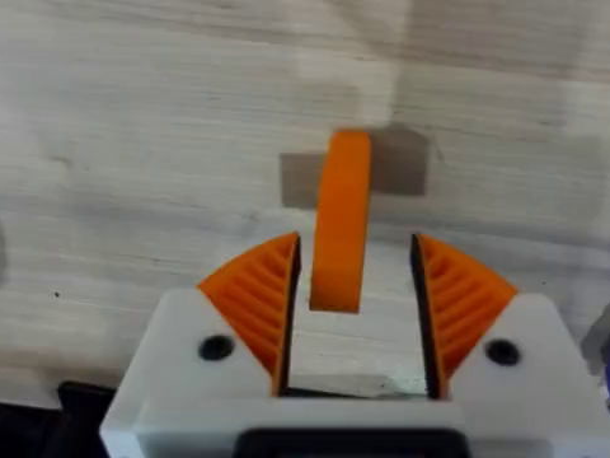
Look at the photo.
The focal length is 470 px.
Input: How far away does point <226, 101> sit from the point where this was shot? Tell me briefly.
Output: 233 millimetres or so.
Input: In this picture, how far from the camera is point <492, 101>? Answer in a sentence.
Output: That's 211 millimetres.
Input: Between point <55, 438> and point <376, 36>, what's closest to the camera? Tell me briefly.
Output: Point <376, 36>, I think.
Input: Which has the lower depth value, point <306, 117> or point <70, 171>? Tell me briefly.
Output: Point <306, 117>.
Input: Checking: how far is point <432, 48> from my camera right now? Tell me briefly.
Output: Depth: 203 millimetres.
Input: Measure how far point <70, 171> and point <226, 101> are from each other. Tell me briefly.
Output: 104 millimetres or so.
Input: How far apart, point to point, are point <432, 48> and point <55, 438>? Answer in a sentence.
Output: I'd say 372 millimetres.
